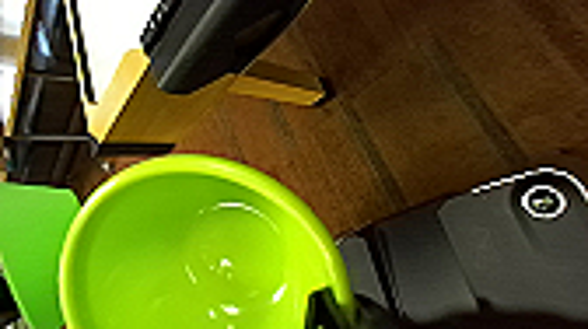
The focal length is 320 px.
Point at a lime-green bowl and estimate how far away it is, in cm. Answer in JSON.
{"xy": [201, 250], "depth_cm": 17.5}
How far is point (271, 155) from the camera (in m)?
1.403
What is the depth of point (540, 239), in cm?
51.6
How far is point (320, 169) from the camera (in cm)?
121.3
